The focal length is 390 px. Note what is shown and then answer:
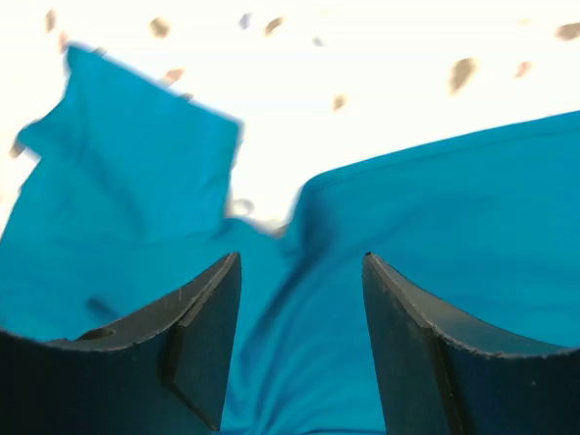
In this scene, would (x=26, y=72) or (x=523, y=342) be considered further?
(x=26, y=72)

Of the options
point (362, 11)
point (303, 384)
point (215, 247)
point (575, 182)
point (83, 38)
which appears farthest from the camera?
point (83, 38)

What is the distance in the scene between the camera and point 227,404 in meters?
0.278

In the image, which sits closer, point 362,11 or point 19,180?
point 362,11

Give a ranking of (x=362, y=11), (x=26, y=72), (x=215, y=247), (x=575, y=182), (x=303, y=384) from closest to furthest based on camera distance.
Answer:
(x=575, y=182) → (x=362, y=11) → (x=303, y=384) → (x=215, y=247) → (x=26, y=72)

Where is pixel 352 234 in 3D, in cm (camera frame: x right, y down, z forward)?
(4.0, 1.1, 24.5)

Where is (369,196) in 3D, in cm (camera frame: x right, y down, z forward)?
(5.0, -1.3, 24.1)

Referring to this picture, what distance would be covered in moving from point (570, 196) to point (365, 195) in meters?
0.113

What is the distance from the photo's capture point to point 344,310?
0.247 m

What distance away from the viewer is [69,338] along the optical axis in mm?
331

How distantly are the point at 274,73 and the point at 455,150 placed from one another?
12.8 centimetres

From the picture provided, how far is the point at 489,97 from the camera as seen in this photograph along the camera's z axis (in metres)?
0.216

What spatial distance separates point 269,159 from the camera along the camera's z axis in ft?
0.866

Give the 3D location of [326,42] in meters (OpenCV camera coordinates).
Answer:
(0.023, -0.113, 0.247)

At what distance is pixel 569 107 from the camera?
202mm

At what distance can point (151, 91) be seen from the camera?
293 millimetres

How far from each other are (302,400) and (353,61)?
0.737 ft

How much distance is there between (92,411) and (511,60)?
248mm

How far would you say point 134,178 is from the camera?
0.301 meters

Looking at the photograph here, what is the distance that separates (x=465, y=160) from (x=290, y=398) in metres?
0.191

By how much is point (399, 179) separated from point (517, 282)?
8.9 centimetres

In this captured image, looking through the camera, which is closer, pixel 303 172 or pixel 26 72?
pixel 303 172

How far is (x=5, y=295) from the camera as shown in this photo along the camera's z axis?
35.3 centimetres
